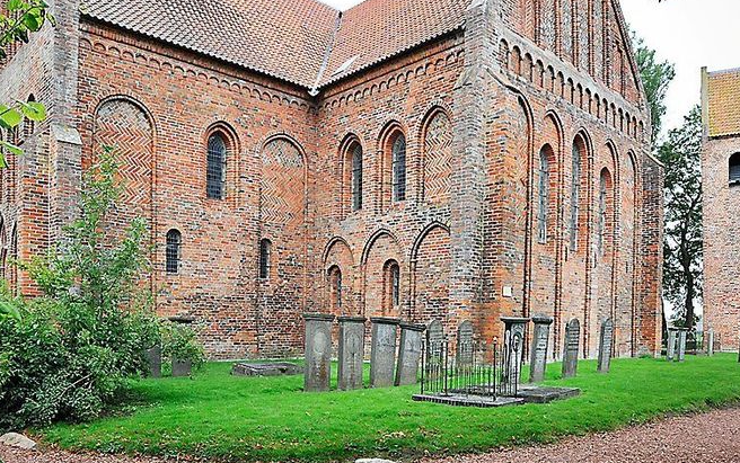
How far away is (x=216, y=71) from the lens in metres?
20.7

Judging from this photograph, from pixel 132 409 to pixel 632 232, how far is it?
2003cm

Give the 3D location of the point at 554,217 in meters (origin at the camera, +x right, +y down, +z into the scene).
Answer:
(5.69, -0.43, 21.27)

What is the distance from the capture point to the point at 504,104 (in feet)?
60.4

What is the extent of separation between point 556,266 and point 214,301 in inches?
402

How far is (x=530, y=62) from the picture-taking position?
20.0m

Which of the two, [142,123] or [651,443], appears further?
[142,123]

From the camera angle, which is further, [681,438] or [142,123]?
[142,123]

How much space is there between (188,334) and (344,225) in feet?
28.8

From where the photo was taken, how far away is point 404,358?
1369cm

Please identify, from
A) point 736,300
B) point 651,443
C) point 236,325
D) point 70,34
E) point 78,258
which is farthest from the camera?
point 736,300

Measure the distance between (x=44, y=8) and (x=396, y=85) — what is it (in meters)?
17.7

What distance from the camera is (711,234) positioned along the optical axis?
37635mm

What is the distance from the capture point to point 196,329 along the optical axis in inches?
769

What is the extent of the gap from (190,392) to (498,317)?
8334 millimetres

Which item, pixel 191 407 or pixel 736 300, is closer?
pixel 191 407

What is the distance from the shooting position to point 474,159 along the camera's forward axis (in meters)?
18.0

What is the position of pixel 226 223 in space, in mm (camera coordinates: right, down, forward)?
(-4340, -260, 21106)

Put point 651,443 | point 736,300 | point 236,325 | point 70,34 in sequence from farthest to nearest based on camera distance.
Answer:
point 736,300
point 236,325
point 70,34
point 651,443

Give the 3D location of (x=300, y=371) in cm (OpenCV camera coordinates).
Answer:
(-161, 324, 1648)

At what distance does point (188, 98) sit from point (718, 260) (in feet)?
98.6

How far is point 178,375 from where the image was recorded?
15.3 meters

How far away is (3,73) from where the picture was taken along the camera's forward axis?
2108 centimetres
